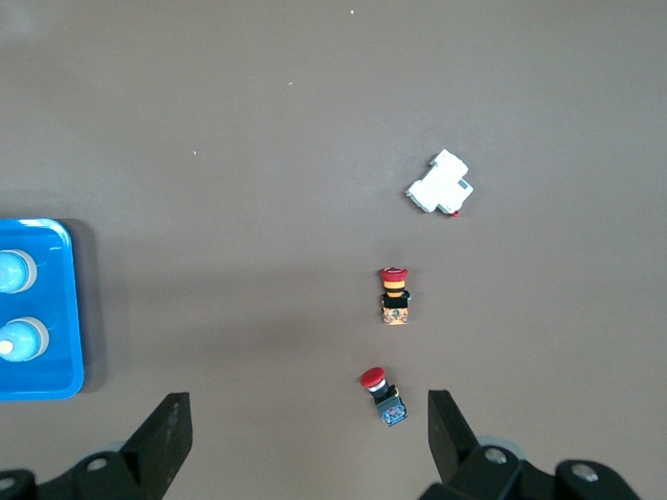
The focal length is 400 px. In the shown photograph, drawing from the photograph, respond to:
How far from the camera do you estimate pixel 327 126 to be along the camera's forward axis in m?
0.56

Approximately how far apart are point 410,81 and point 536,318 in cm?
38.3

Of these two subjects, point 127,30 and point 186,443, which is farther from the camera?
point 127,30

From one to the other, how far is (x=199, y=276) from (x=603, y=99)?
2.041 ft

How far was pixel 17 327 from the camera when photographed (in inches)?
22.47

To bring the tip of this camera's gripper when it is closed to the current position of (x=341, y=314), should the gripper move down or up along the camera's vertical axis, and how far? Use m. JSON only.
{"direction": "down", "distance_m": 0.032}

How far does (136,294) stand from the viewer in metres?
0.60

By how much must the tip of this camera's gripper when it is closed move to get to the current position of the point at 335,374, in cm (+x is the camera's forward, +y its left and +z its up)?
(43.8, -0.9, -12.4)

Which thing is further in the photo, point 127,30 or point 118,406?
point 118,406

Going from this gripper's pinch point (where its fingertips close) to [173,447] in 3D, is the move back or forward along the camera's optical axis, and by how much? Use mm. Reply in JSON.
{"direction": "back", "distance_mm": 31}

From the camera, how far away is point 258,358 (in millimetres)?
602

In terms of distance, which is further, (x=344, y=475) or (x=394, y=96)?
(x=344, y=475)

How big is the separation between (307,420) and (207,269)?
0.896 feet

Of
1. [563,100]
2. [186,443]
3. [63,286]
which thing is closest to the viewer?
[186,443]

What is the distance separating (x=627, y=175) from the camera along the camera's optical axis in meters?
0.56

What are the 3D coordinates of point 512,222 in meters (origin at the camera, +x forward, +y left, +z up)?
(0.571, -0.250, 0.042)

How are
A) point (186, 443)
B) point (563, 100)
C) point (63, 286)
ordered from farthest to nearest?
point (63, 286), point (563, 100), point (186, 443)

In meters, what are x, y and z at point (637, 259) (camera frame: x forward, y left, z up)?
(0.572, -0.432, -0.012)

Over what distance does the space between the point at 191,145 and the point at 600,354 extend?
66.9cm

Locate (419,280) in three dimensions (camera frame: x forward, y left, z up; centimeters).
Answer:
(58.4, -12.1, -4.2)

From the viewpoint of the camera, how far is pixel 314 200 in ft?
1.89

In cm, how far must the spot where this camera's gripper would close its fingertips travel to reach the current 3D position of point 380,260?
42.8

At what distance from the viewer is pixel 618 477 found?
9.5 cm

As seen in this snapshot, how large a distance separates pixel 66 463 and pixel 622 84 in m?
0.99

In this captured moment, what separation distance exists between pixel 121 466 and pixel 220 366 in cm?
52.9

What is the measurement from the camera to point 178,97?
0.57 meters

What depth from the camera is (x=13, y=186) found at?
584 mm
